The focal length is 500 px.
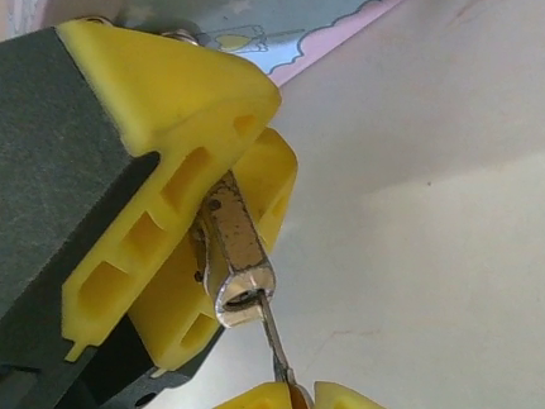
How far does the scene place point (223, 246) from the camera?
0.09 metres

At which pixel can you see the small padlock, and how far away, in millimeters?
(233, 247), 91 millimeters

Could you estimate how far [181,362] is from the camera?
0.12m

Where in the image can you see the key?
(275, 346)

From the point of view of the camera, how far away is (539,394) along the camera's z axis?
0.297 feet

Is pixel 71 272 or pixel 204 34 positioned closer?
pixel 71 272

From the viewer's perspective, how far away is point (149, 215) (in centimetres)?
8.8

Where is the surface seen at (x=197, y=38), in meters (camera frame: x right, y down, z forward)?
(-0.019, -0.042, 0.129)

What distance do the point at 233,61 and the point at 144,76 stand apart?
24mm

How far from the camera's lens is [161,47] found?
9.6cm

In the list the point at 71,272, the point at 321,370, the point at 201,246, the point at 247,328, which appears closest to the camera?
the point at 71,272

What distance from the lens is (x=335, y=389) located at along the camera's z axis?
86 millimetres

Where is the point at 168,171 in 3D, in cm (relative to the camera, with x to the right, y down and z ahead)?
(-1.7, -0.5, 8.3)

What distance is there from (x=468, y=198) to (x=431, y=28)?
41 millimetres

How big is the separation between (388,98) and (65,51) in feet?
0.25

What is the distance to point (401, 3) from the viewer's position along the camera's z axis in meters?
0.12

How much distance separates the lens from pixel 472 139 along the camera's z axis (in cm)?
10.5

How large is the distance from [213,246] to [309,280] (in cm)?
6.7

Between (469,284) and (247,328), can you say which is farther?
(247,328)
